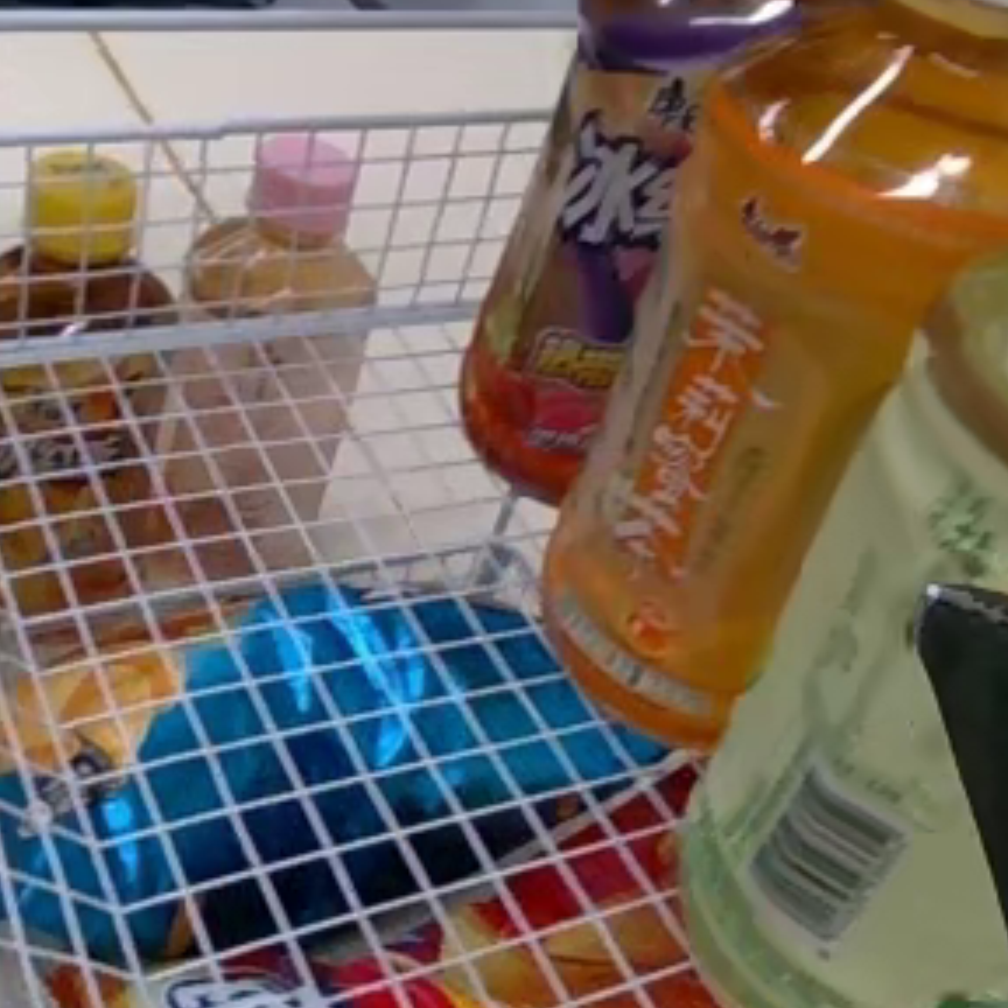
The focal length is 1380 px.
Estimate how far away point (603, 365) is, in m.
0.271
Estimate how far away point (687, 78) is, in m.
0.232
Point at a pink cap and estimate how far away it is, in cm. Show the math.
Position in the image: (302, 180)
Endpoints: (252, 175), (352, 192)
Size in pixels = sqrt((352 - 252)**2 + (192 - 175)**2) = 101 px
Actual size ~ 2.8 cm
Distance = focal length * actual size / size in pixels = 1380 * 2.8 / 101 = 38.3 cm
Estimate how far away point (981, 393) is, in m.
0.156
